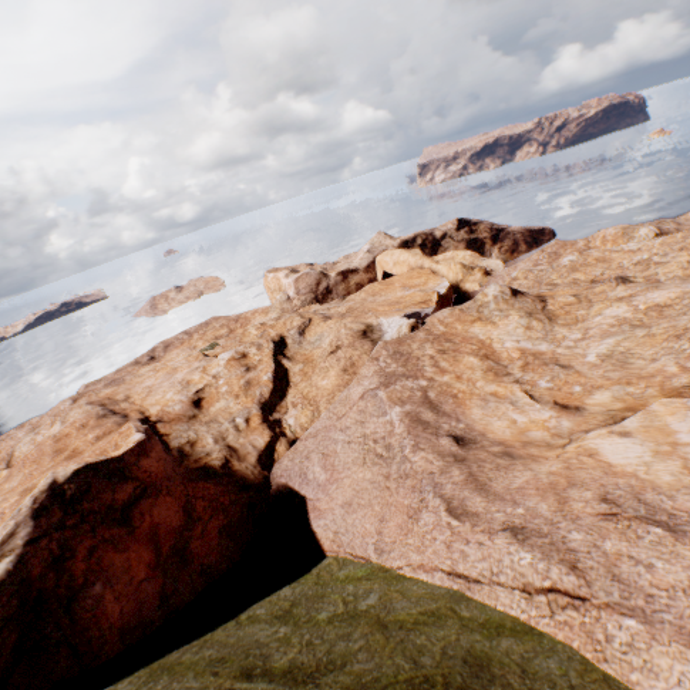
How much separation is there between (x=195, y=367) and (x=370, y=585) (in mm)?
34989

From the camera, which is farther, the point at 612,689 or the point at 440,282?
the point at 440,282

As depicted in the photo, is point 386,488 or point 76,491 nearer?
point 76,491

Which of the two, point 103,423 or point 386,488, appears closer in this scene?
point 386,488

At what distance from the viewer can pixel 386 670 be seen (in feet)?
43.3

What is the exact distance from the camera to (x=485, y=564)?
17.2 metres

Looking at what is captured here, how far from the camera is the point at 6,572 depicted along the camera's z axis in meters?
14.1

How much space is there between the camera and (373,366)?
33595mm

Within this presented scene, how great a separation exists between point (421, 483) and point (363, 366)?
13821 millimetres

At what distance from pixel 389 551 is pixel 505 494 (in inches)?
223

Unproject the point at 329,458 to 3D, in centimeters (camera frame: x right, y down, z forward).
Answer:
(-107, 707, 2855)

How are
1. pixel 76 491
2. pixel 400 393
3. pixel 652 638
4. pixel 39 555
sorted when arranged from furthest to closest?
pixel 400 393
pixel 76 491
pixel 39 555
pixel 652 638

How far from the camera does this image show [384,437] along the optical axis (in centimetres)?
2623

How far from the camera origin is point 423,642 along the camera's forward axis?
14.6m

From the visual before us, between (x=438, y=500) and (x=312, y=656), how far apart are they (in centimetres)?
871

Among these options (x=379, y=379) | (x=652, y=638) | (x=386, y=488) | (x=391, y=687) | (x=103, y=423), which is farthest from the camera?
(x=103, y=423)

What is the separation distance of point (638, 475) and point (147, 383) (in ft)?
142

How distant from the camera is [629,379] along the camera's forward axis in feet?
85.7

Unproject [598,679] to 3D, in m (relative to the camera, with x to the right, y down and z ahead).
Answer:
(6.86, 9.14, 13.26)

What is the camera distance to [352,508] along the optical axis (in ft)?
80.1

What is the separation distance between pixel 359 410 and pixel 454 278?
38.4 meters

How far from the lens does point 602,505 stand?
17802mm

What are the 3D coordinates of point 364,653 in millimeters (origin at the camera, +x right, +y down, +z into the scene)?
(542, 9240, 13996)
